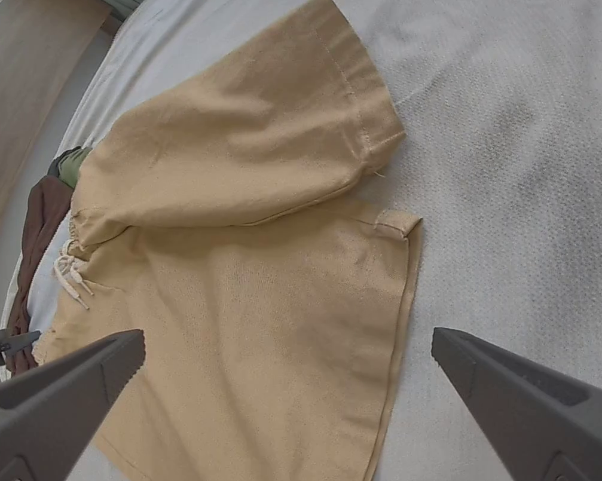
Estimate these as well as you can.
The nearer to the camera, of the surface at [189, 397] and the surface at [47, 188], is the surface at [189, 397].
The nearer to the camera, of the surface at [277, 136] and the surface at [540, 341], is the surface at [540, 341].
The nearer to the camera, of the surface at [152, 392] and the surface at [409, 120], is the surface at [409, 120].
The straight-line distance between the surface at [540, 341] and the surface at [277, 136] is 0.180 meters.
